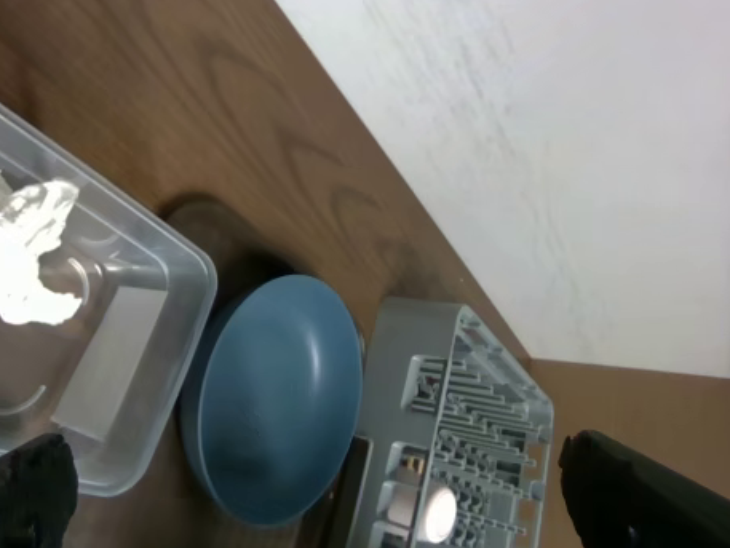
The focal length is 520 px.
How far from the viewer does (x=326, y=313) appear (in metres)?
0.48

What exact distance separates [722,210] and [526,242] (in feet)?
0.74

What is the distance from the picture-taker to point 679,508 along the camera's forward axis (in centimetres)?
7.1

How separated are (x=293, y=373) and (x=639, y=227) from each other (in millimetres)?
461

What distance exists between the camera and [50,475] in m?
0.08

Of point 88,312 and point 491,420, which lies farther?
point 491,420

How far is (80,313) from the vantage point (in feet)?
1.04

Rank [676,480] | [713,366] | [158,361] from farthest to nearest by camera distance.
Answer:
[713,366]
[158,361]
[676,480]

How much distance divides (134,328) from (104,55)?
186 mm

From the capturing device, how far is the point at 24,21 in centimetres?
28.8

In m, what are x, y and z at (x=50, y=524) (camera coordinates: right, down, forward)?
(-0.053, 0.043, 0.082)

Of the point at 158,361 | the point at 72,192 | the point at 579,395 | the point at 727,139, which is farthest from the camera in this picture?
the point at 579,395

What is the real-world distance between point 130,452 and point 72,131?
0.20 meters

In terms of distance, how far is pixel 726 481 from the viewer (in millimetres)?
940

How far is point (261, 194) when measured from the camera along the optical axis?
18.08 inches

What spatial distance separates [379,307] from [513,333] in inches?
20.98

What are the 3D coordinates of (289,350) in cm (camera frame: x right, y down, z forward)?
(-7.2, 7.2, 48.6)

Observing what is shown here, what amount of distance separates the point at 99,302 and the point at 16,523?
279mm

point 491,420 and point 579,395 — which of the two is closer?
point 491,420

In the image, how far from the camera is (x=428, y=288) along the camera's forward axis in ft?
2.47

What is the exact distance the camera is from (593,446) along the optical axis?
0.09 metres

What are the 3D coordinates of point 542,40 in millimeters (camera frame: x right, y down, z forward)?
(148, -197, 453)

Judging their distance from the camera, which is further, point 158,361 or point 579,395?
point 579,395
